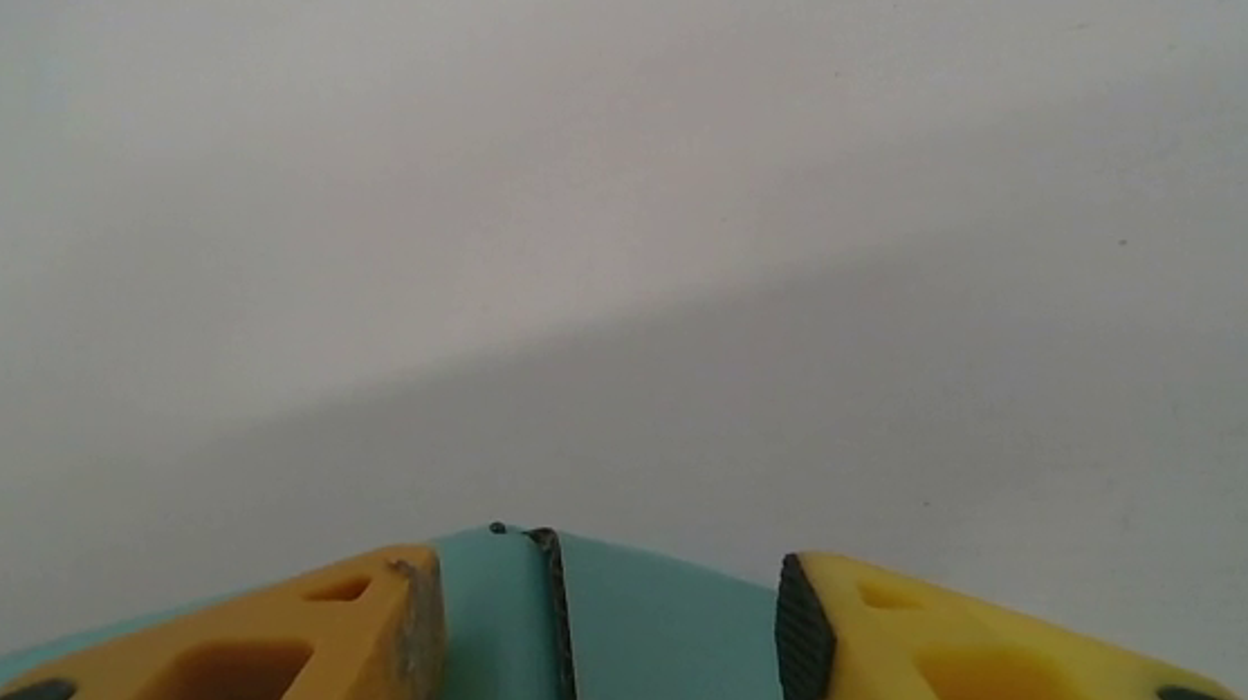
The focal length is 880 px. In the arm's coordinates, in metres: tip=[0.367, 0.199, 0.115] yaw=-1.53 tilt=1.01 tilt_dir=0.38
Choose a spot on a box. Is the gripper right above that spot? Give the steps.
Box: pixel (672, 678)
Spot straight below the gripper: (859, 650)
Gap right in the picture ≈ -0.038 m
Gap up in the picture ≈ -0.004 m
Picture right, in the arm's axes = (cos(yaw), sin(yaw)) = (cos(-1.53), sin(-1.53)) = (0.041, -0.999)
Picture up, in the arm's axes = (-sin(yaw), cos(yaw)) = (0.999, 0.041)
Move = gap right × picture right + gap up × picture up = -0.038 × (0.041, -0.999) + (-0.004) × (0.999, 0.041) = (-0.006, 0.038) m
New position = tip + move = (0.367, 0.199) + (-0.006, 0.038) = (0.361, 0.237) m
Length of the move = √((-0.006)² + 0.038²) = 0.038 m
Lined up (within 0.02 m)? 0.038 ≥ 0.02, so no
